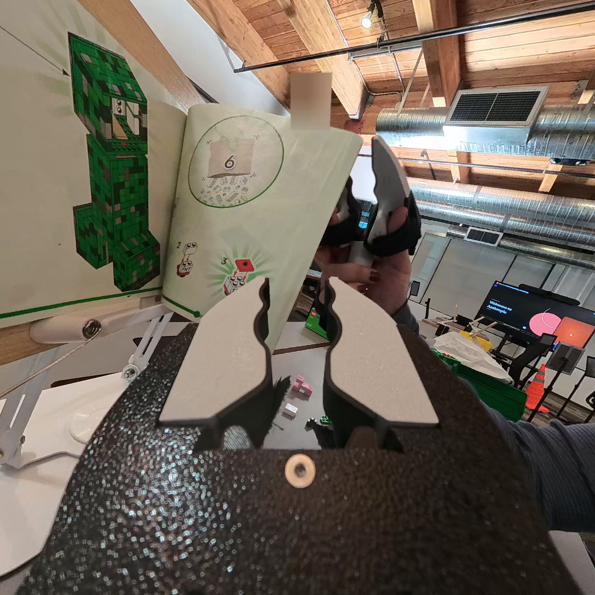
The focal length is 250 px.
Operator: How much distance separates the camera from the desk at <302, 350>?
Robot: 69.9 cm.
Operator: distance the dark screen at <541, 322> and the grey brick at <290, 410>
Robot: 660.9 cm.
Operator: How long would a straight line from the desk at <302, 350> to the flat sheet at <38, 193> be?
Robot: 62.2 cm.
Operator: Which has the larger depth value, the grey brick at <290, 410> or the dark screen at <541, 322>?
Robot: The dark screen.
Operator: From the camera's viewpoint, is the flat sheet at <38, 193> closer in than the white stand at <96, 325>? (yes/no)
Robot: Yes.
